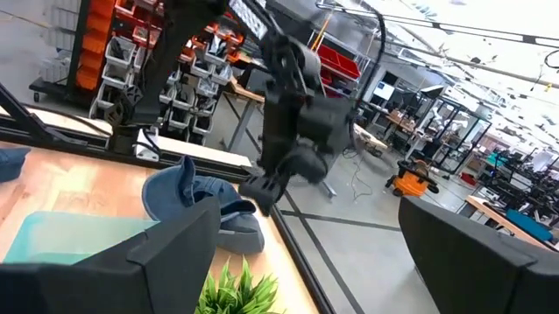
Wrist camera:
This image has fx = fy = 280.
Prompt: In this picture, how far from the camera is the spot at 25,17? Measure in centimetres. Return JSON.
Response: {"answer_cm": 349.3}

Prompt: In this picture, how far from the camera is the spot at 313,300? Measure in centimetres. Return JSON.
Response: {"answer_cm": 52.9}

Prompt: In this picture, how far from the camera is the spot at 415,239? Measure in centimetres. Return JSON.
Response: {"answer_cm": 9.3}

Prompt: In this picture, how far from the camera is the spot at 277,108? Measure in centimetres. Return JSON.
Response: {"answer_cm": 39.8}

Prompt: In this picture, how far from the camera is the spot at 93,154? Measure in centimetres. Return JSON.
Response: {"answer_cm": 61.9}

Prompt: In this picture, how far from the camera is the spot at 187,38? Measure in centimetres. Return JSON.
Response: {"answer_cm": 51.8}

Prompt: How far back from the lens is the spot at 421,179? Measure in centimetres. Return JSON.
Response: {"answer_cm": 411.6}

